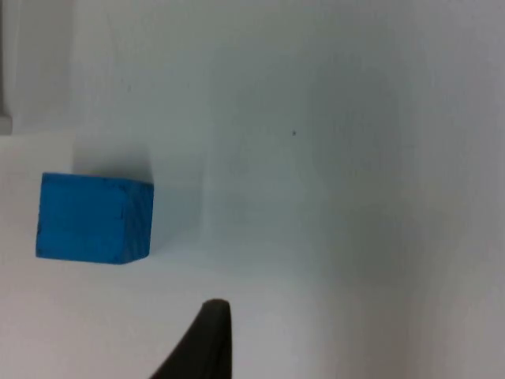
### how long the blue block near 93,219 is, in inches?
That's around 2.6 inches.

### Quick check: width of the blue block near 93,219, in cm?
Around 4.7 centimetres, I'd say.

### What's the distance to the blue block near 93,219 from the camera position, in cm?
Somewhere near 26.6 centimetres.

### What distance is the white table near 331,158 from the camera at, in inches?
It's 11.9 inches away.

